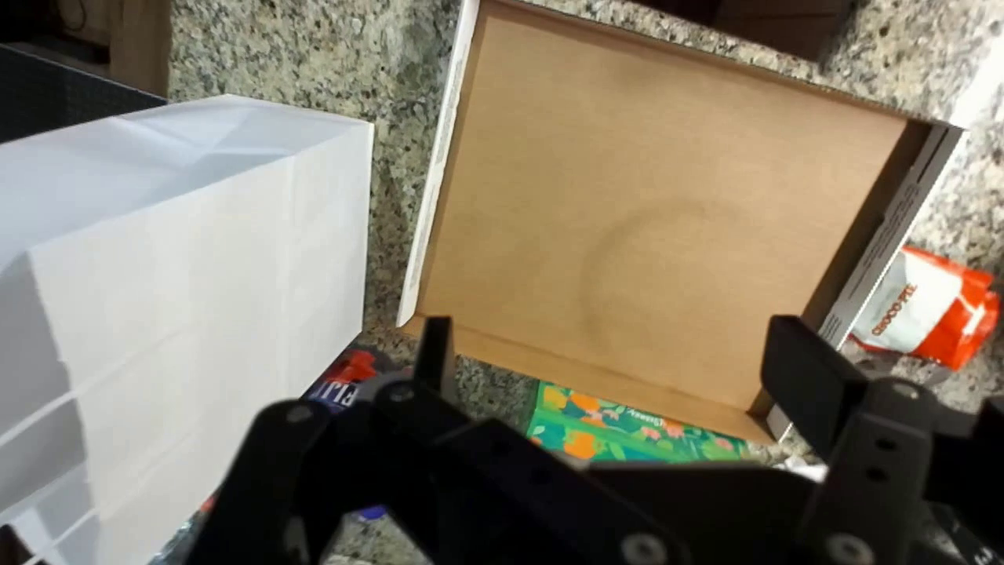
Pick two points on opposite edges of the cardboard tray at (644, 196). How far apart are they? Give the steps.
Physical size ≈ 40.2 cm
Opposite edges: (432, 160), (872, 289)
Apparent size = sqrt((872 - 432)^2 + (289 - 160)^2) = 459 px
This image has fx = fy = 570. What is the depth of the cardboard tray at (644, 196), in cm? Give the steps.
Depth = focal length * physical size / apparent size = 570 * 40.2 / 459 = 49.9 cm
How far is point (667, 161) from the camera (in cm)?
51.0
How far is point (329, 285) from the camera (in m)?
0.517
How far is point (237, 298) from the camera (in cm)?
37.5
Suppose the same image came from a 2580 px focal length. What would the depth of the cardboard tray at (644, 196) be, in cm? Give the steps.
Depth = focal length * physical size / apparent size = 2580 * 40.2 / 459 = 226.0 cm
